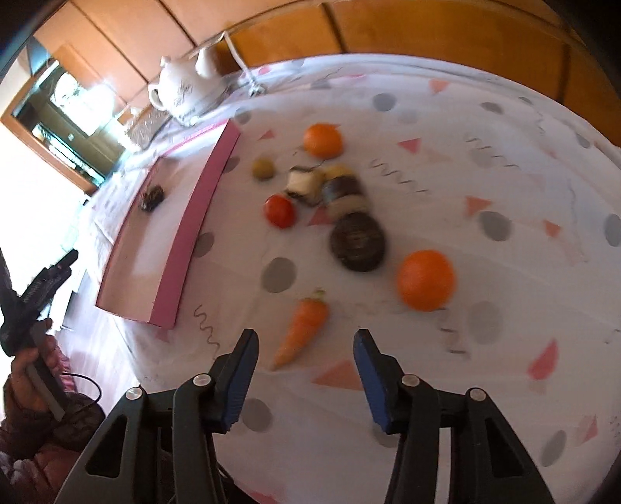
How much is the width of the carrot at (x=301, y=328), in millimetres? 19mm.
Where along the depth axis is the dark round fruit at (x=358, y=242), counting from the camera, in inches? 6in.
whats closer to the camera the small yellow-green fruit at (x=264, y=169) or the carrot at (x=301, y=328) The carrot.
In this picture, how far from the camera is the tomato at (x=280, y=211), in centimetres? 20cm.
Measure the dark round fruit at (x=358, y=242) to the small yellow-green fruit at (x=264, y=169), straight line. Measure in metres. 0.14m.
